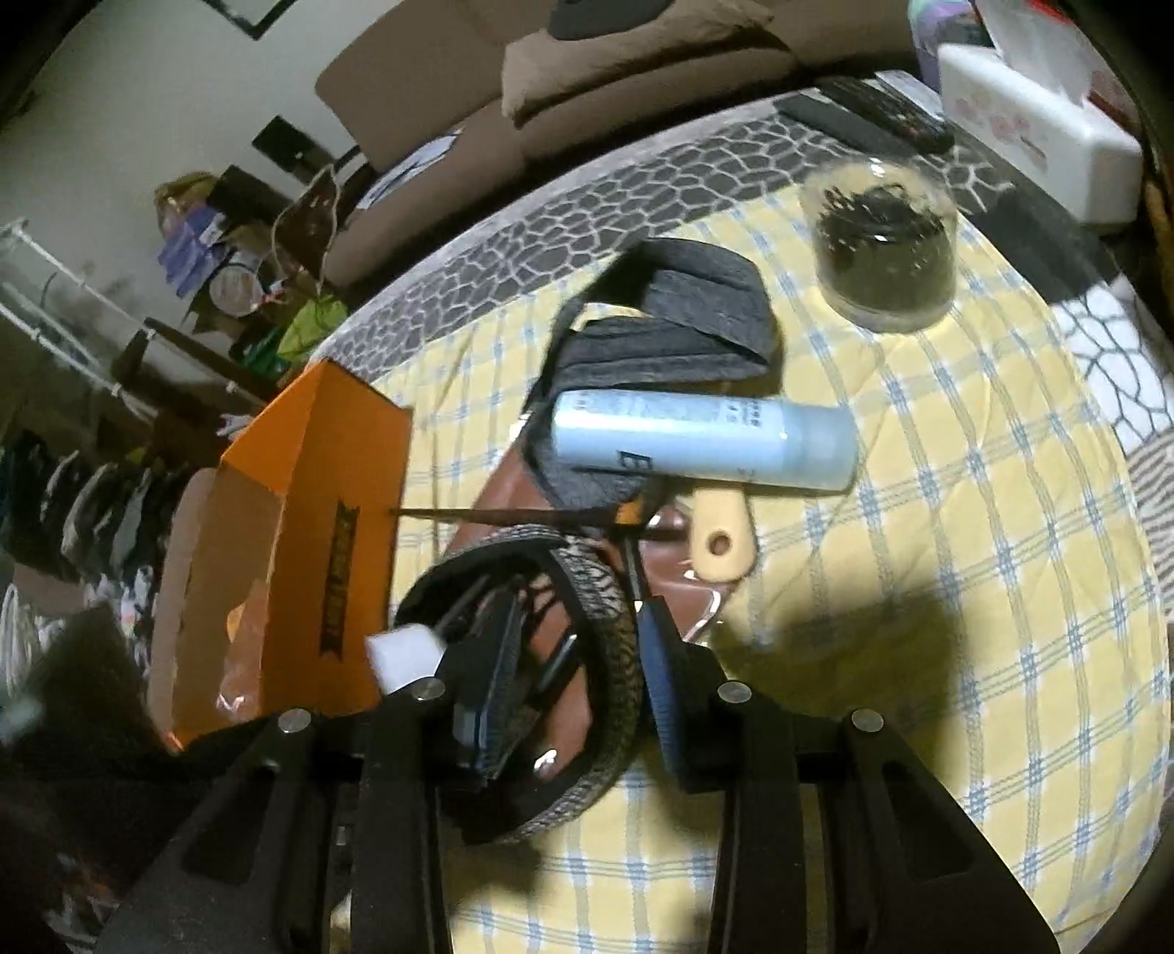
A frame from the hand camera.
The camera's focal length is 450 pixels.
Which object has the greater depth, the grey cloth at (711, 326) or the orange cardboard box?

the orange cardboard box

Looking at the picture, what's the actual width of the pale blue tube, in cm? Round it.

about 3 centimetres

